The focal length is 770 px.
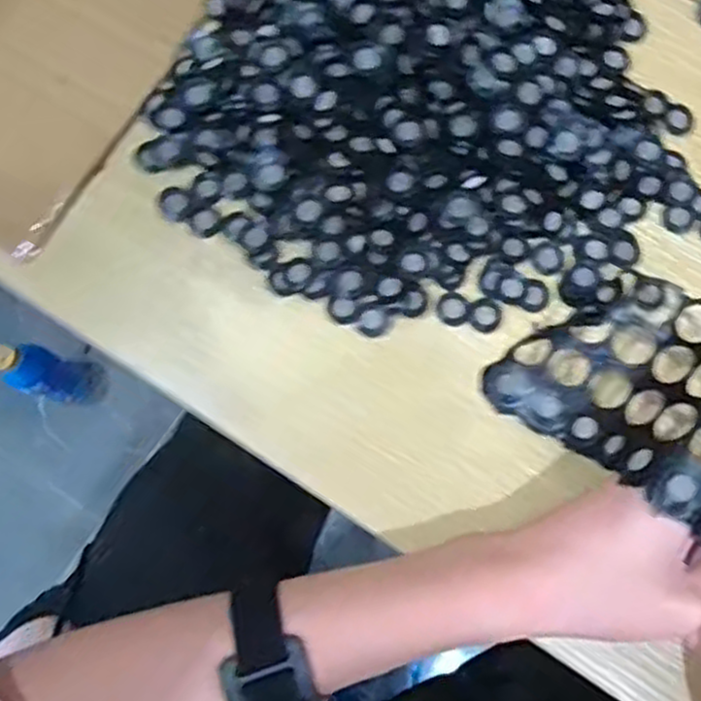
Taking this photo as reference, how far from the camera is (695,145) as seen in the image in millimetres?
429

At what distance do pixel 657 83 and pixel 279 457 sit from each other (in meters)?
0.306

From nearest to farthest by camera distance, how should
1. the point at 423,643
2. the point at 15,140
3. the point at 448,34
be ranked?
the point at 423,643 → the point at 448,34 → the point at 15,140

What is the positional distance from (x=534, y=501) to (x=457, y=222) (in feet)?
0.492

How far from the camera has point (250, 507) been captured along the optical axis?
60.0 cm

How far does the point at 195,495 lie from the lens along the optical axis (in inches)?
23.54

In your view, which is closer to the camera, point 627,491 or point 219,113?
point 627,491

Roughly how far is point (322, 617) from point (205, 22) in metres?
0.331

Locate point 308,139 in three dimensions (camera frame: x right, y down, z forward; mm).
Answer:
(-21, -113, 405)

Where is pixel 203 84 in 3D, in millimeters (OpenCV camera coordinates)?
(-80, -147, 421)

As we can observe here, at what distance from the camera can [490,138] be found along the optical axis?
1.311 feet

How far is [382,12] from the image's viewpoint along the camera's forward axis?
15.68 inches

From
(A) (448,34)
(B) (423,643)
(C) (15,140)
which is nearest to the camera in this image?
(B) (423,643)

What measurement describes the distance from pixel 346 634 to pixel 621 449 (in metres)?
0.148

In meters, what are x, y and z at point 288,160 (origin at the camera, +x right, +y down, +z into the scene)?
(-0.032, -0.102, 0.410)

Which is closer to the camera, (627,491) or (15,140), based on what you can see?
(627,491)

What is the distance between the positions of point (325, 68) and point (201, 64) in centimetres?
7.7

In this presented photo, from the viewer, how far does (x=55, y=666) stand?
0.335m

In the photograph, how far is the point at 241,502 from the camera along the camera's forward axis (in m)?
0.600

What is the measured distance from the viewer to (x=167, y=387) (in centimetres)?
39.7

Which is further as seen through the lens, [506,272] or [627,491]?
[506,272]

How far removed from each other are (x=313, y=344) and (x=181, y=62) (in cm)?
17.7

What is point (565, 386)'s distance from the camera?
15.17 inches
